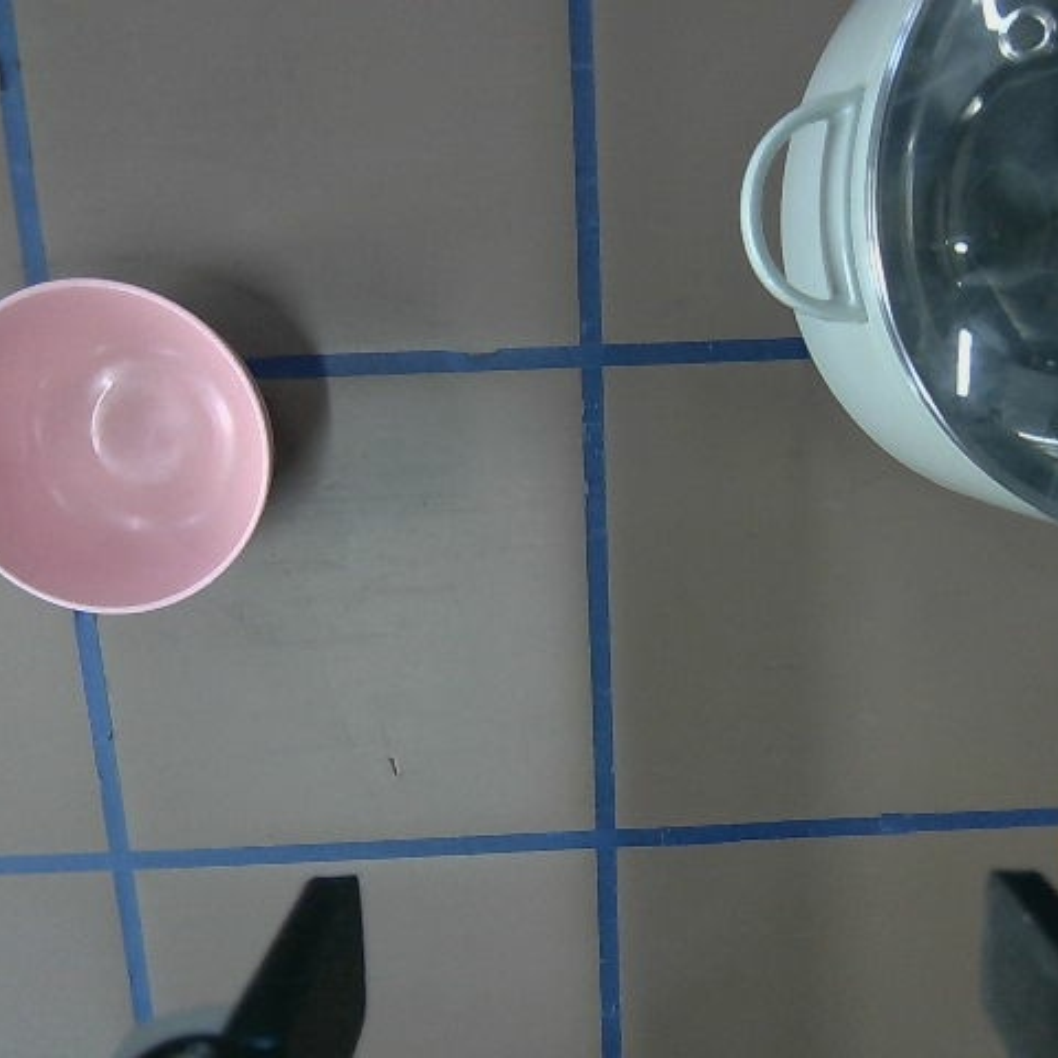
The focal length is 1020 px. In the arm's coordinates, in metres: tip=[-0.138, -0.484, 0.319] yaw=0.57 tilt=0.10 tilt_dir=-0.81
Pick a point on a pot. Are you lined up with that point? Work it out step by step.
Pot: at (858, 395)
Going straight down, the gripper lands at: (601, 518)
Gap right in the picture ≈ 0.096 m
Gap up in the picture ≈ 0.061 m
Picture right, in the arm's axes = (cos(yaw), sin(yaw)) = (cos(0.57), sin(0.57)) = (0.842, 0.540)
Picture up, in the arm's axes = (-sin(yaw), cos(yaw)) = (-0.540, 0.842)
Move = gap right × picture right + gap up × picture up = 0.096 × (0.842, 0.540) + 0.061 × (-0.540, 0.842) = (0.048, 0.103) m
New position = tip + move = (-0.138, -0.484) + (0.048, 0.103) = (-0.090, -0.381) m
Length of the move = √(0.048² + 0.103²) = 0.114 m
Lined up (within 0.02 m)? 0.114 ≥ 0.02, so no
